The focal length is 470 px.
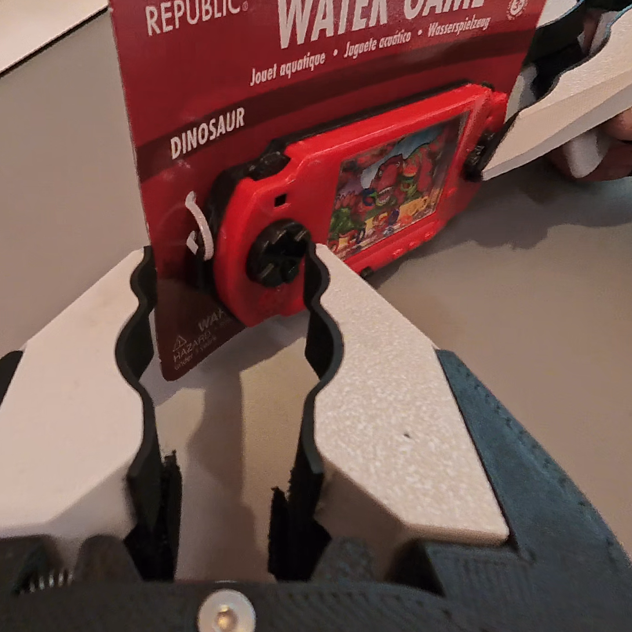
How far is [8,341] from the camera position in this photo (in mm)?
186

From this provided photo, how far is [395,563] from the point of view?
0.068 meters

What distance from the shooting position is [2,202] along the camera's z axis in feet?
0.659

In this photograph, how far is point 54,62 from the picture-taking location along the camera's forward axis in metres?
0.231

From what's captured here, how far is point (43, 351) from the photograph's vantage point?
0.273 ft

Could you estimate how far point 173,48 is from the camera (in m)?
0.101

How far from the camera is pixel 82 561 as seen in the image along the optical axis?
5.4 cm

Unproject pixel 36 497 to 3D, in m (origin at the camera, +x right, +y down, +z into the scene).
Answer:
(-0.039, 0.025, 0.060)

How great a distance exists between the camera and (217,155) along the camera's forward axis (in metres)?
0.126

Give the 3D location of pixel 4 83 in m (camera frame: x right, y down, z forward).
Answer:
(-0.167, -0.124, 0.218)

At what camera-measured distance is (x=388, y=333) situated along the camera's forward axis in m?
0.101

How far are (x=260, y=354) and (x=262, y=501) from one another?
2.58 inches

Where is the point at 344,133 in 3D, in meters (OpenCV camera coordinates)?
(0.007, -0.058, 0.148)

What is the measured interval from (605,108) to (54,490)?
0.771 ft
